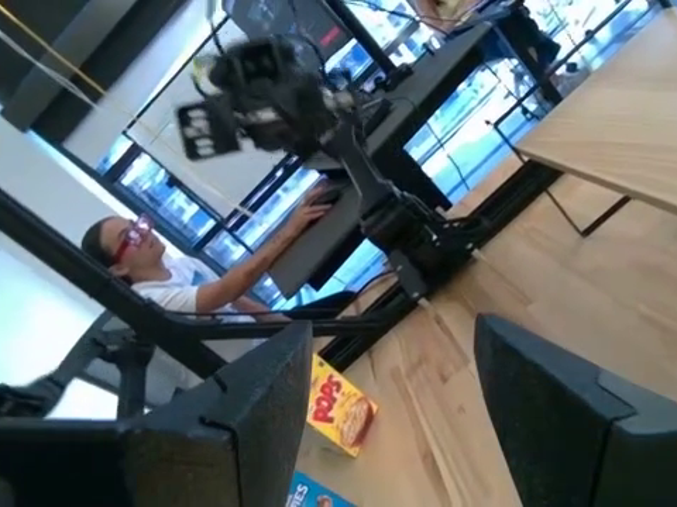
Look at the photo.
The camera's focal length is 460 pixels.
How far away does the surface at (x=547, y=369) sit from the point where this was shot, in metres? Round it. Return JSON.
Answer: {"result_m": 0.07}
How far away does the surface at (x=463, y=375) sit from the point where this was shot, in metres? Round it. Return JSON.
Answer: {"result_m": 0.53}
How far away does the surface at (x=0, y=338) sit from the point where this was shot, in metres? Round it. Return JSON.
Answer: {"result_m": 2.69}
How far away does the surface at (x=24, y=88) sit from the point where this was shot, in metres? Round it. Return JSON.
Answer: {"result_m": 3.18}
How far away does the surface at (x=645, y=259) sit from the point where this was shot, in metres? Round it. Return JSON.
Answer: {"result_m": 0.45}
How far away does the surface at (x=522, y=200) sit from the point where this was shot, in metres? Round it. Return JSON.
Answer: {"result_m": 0.68}
